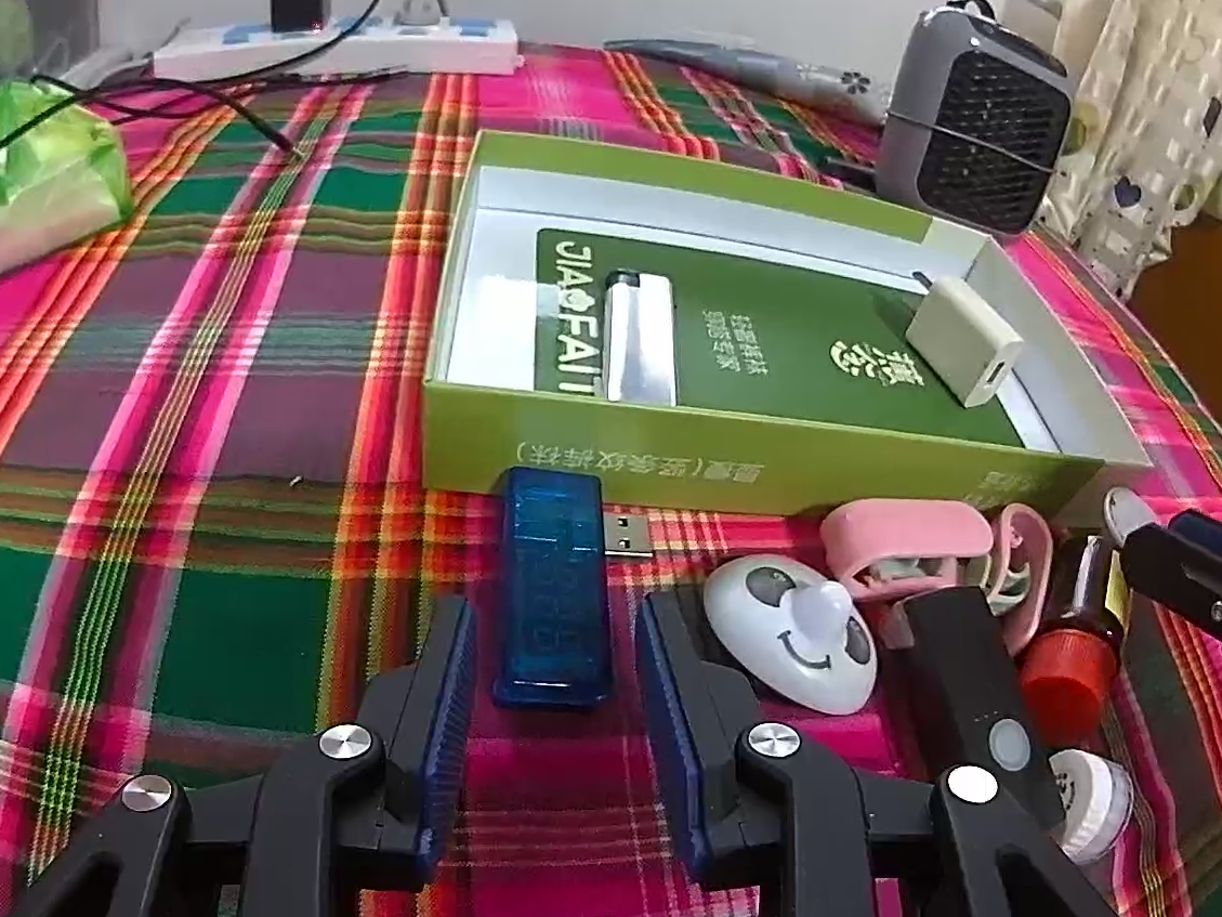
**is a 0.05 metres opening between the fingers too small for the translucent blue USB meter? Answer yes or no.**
no

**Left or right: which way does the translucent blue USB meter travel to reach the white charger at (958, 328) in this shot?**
right

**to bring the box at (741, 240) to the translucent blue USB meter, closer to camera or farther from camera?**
closer

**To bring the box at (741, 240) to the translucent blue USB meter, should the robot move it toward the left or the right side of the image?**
left

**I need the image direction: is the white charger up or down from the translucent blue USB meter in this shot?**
up

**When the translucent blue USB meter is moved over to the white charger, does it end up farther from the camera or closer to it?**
farther

